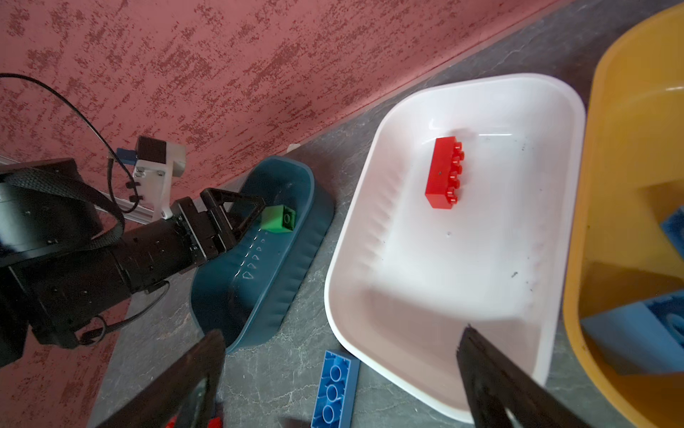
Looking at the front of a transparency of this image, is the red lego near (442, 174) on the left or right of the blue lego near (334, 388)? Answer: Right.
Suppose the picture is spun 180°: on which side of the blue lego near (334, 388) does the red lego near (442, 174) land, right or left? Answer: Left.
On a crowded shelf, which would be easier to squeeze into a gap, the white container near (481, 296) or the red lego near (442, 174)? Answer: The red lego.
